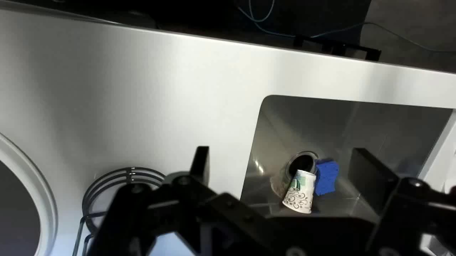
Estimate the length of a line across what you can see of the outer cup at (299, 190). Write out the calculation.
Physical size ≈ 7.4 cm
Opposite edges: (289, 187), (312, 194)
Size in pixels = √((312 − 289)² + (194 − 187)²) = 24 px
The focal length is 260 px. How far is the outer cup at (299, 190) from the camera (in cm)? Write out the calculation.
Distance from the camera = focal length × physical size ÷ size in pixels = 260 × 7.4 ÷ 24 = 80.2 cm
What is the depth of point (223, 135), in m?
0.48
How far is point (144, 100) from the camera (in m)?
0.41
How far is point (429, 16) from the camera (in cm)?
178.9
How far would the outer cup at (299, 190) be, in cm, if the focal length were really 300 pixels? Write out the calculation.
Distance from the camera = focal length × physical size ÷ size in pixels = 300 × 7.4 ÷ 24 = 92.5 cm
